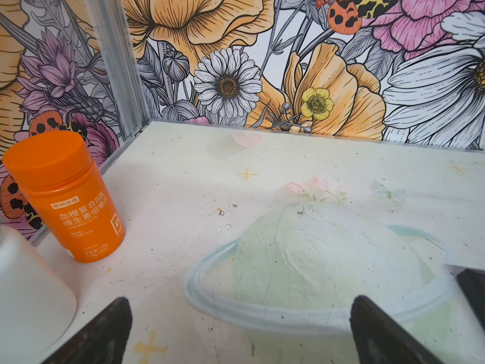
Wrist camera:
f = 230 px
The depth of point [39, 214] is 18.2 centimetres.
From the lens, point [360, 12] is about 33.4 centimetres away.
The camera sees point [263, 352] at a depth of 17.2 centimetres.
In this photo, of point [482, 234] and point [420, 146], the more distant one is point [420, 146].
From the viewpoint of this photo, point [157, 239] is 24.4 centimetres away.
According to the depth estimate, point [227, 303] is 19.7 centimetres from the camera.
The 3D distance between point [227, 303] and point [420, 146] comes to 46.4 centimetres.
